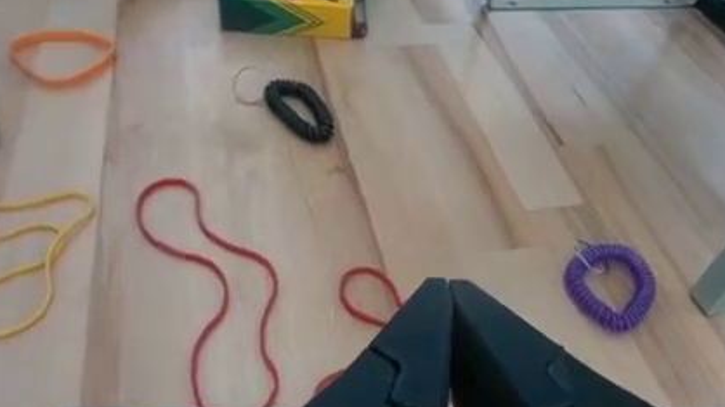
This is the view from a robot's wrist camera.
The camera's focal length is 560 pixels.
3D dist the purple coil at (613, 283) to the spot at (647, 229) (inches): 2.1
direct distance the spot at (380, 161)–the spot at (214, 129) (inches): 4.1
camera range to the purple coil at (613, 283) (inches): 11.5
